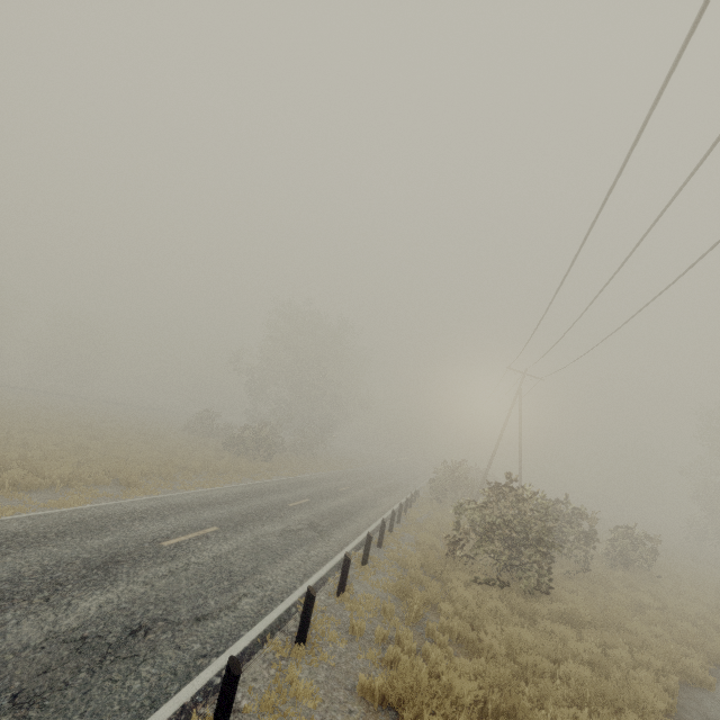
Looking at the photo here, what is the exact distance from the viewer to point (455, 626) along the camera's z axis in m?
8.36

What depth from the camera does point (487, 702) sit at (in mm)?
6234

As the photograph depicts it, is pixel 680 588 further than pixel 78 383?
No

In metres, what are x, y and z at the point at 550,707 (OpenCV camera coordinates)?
(3.46, 6.30, 6.54)

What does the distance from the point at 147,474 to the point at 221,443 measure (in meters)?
15.8

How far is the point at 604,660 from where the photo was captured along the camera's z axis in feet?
27.1

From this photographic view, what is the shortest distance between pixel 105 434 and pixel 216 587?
19562mm

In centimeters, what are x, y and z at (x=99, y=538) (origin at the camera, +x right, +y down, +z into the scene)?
(-626, 429, 866)

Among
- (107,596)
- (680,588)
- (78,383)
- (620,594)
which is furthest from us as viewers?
(78,383)

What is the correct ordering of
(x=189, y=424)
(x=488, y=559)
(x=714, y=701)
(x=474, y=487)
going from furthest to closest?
(x=189, y=424)
(x=474, y=487)
(x=488, y=559)
(x=714, y=701)

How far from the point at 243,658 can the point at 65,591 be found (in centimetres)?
338

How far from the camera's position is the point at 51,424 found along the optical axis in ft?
74.8

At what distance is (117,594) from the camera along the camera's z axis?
658 centimetres

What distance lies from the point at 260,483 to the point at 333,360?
92.6 feet

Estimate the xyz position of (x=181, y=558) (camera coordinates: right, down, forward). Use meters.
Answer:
(-4.24, 4.73, 8.57)

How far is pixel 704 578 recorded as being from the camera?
20.1 m

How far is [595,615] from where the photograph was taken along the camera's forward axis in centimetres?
1084

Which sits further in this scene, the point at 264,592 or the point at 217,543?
the point at 217,543

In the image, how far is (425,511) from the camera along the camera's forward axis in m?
23.3

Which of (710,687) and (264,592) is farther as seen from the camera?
(710,687)

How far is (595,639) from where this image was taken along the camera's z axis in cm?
956
